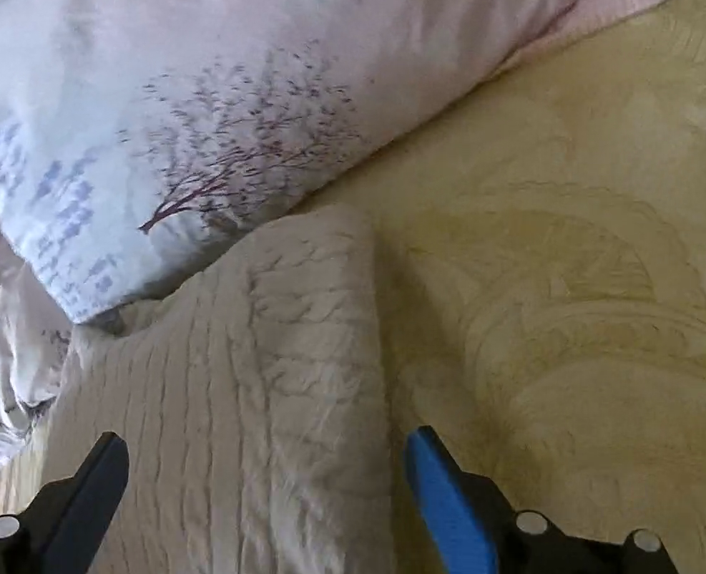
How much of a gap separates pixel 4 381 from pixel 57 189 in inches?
10.37

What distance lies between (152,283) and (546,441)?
232 mm

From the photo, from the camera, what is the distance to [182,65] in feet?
0.557

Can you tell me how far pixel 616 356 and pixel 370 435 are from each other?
0.274 feet

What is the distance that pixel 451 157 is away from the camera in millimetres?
200

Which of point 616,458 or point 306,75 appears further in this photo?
point 306,75

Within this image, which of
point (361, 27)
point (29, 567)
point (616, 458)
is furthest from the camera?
point (361, 27)

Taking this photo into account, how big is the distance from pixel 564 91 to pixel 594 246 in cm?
8.4

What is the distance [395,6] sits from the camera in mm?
158

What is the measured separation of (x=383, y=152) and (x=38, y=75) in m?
0.193

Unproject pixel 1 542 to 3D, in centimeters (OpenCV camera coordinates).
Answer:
(-6.3, 4.7, 5.1)

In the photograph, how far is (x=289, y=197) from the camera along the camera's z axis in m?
0.225

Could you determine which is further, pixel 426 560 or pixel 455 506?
pixel 426 560

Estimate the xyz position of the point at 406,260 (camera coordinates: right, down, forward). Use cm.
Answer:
(2.3, -1.2, 19.0)

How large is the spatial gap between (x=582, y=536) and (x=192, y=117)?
22.4 cm

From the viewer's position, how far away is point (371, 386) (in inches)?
5.30

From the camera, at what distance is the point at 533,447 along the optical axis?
0.125m

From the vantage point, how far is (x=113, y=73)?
171mm

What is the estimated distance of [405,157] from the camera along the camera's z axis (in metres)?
0.218

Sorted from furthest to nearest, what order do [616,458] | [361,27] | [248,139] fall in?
[248,139] → [361,27] → [616,458]

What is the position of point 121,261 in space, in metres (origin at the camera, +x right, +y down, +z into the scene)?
(-0.140, -0.017, 0.242)

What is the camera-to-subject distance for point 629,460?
0.344ft

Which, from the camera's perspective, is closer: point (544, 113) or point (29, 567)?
point (29, 567)
